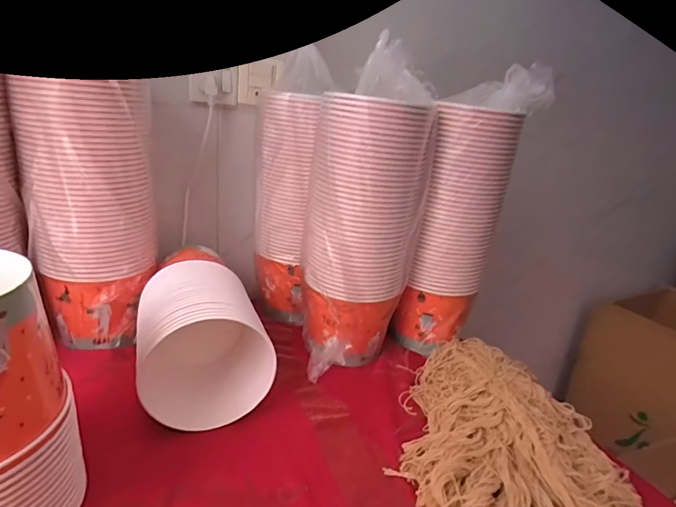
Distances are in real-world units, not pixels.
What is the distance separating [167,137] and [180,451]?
519 mm

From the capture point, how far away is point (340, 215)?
60.6 cm

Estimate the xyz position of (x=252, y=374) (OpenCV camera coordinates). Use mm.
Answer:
(-112, 158, 539)

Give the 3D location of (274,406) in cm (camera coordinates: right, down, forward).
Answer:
(-9.2, 22.0, 59.6)

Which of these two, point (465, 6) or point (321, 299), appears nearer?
point (321, 299)

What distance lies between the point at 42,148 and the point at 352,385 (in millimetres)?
543

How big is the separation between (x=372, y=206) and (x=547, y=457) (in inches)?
14.96

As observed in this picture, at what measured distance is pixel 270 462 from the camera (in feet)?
1.665

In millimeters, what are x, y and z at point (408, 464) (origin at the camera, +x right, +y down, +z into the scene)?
(87, 260, 510)

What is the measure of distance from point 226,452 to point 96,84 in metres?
0.503

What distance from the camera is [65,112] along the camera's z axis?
530mm

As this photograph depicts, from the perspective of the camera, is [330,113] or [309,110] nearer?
[330,113]

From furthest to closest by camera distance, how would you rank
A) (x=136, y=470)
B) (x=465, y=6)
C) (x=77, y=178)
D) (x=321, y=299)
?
(x=465, y=6) > (x=321, y=299) > (x=77, y=178) > (x=136, y=470)

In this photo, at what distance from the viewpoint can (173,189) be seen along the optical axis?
30.46 inches

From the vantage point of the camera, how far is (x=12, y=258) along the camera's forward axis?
0.371 meters

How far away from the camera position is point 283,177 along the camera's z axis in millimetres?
717

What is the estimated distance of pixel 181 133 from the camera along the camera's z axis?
75.2 centimetres

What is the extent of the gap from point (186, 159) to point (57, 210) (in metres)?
0.257

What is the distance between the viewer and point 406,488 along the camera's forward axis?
1.596 ft

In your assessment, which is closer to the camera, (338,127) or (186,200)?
(338,127)

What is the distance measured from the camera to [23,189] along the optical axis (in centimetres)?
57.6

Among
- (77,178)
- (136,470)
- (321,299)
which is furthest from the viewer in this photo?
(321,299)

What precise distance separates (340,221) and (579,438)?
17.11 inches
